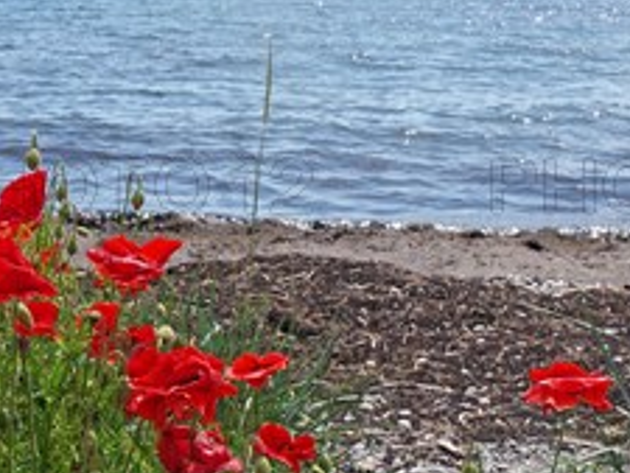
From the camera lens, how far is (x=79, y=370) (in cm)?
257

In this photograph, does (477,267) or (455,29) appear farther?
(455,29)

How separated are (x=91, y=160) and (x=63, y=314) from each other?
15.2m

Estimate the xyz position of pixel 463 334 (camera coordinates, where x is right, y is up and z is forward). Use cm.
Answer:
(68, -45, 741)

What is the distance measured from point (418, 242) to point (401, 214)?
3543 millimetres

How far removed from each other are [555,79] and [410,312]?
83.2 feet

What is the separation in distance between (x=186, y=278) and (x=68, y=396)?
5173 mm

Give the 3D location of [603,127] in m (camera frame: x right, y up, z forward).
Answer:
(4.29, 1.63, 24.09)

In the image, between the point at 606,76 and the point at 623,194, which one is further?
the point at 606,76

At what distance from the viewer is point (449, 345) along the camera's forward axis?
7.20m

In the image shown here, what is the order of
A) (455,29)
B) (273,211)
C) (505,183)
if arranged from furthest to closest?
(455,29) → (505,183) → (273,211)

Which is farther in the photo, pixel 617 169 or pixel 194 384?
pixel 617 169

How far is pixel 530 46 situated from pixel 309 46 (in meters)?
6.04

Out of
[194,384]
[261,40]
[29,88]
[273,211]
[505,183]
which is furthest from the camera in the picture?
[261,40]

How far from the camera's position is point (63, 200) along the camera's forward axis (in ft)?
11.1

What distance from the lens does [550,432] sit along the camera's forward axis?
603 centimetres

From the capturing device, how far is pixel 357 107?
83.5ft

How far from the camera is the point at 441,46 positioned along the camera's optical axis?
140ft

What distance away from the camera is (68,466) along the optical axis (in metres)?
2.32

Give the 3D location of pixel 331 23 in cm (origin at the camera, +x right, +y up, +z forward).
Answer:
(54, 705, 5295)

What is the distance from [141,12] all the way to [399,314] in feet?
175

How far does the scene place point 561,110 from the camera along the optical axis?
26366 millimetres

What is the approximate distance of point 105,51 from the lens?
38039 mm
